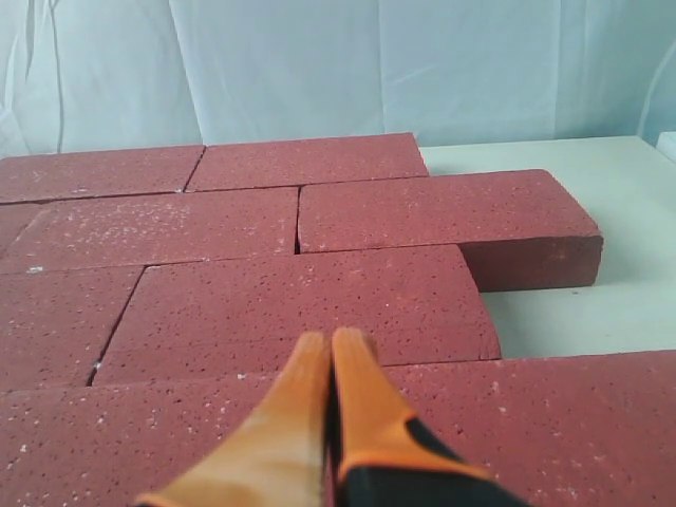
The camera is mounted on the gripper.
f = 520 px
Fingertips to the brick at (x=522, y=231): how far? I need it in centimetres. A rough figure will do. 32
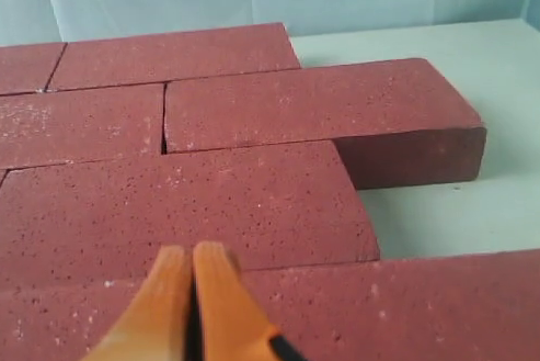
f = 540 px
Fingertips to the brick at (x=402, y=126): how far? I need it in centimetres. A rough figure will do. 31
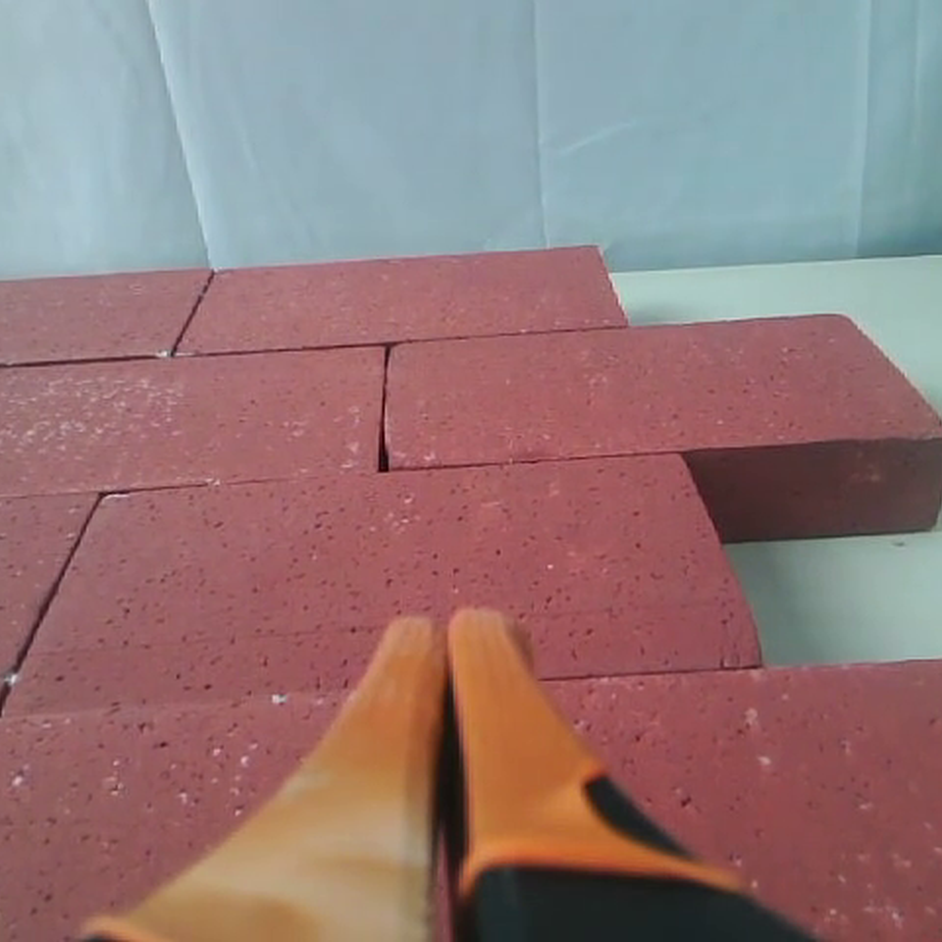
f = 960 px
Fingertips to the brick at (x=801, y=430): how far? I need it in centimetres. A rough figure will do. 32
